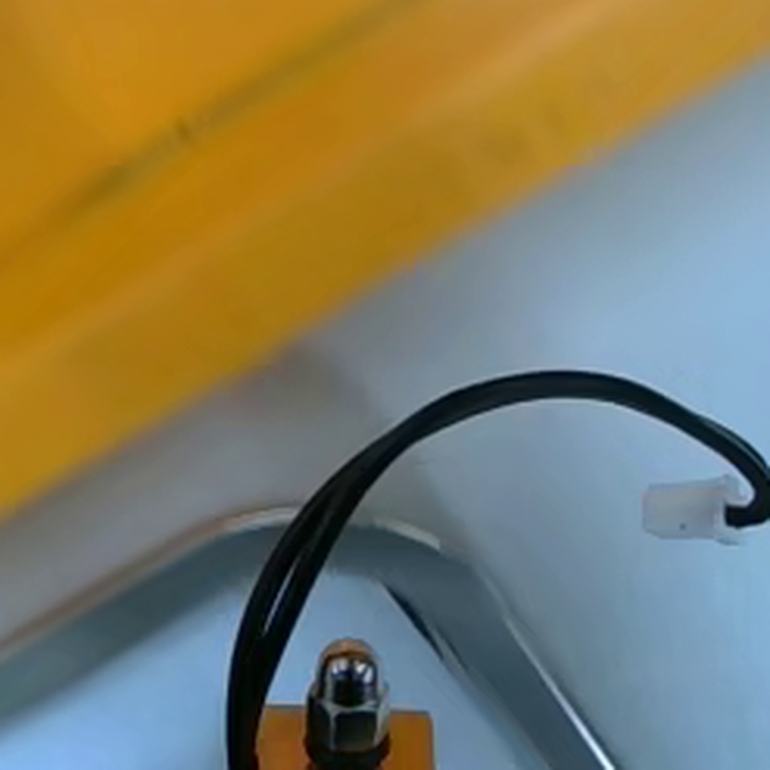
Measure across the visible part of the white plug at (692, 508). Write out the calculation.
Actual size ≈ 1.5 cm
Opposite edges: (643, 508), (724, 508)
Size in pixels = 724 - 643 = 81 px
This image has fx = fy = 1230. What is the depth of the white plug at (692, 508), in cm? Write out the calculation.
Distance from the camera = focal length * actual size / size in pixels = 1230 * 1.5 / 81 = 22.8 cm
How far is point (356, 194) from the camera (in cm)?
14.1
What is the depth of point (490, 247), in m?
0.21
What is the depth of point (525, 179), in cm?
13.9
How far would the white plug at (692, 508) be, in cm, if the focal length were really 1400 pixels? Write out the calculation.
Distance from the camera = focal length * actual size / size in pixels = 1400 * 1.5 / 81 = 25.9 cm
